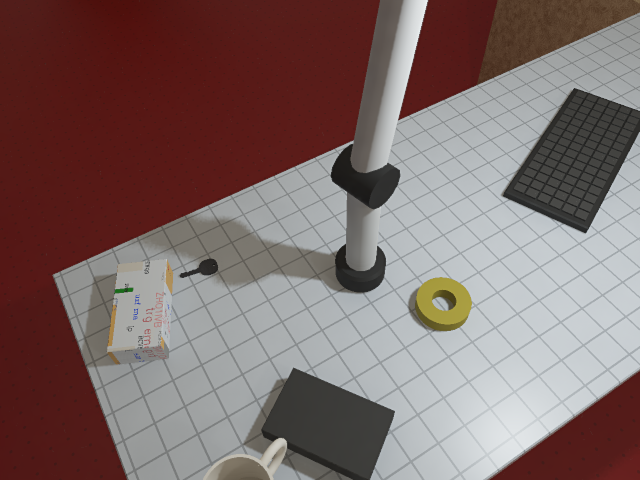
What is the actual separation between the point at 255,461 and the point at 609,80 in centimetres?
91.9

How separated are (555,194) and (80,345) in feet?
2.34

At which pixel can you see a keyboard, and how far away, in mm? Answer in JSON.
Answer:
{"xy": [576, 159], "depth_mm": 871}

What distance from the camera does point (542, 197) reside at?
32.47 inches

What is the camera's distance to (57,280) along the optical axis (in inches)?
30.67

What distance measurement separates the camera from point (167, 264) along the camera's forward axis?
2.464 ft

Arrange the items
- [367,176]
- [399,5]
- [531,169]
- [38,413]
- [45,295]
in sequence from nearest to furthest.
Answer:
1. [399,5]
2. [367,176]
3. [531,169]
4. [38,413]
5. [45,295]

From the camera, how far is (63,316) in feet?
5.33

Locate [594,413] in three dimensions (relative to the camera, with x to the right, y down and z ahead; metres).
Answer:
(0.708, 0.448, 1.410)

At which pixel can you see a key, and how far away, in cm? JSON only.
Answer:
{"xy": [203, 268], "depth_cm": 78.1}

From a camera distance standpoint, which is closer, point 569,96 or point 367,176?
point 367,176

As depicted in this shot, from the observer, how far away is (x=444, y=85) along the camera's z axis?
222.0 cm

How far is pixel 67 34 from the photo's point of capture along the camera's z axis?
2.52 m

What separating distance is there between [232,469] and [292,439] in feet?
0.24

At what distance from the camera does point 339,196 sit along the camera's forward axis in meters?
0.86

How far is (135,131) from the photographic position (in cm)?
210.5

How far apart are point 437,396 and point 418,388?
0.02m

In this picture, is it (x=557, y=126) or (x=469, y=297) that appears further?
(x=557, y=126)

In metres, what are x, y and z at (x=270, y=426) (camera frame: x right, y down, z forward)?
(-0.056, 0.211, 0.618)
